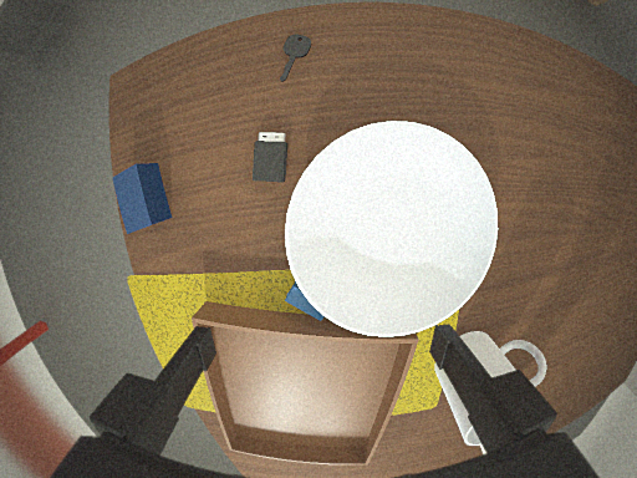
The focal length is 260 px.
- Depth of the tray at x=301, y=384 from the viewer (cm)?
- About 27.4 centimetres.
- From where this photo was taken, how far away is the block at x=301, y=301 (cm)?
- About 23.1 centimetres.
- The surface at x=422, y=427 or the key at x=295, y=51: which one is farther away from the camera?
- The surface at x=422, y=427.
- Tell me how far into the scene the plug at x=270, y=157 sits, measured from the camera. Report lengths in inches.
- About 7.9 inches.
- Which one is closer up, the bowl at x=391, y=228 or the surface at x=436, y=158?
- The surface at x=436, y=158.
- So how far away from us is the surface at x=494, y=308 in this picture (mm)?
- About 240 millimetres.
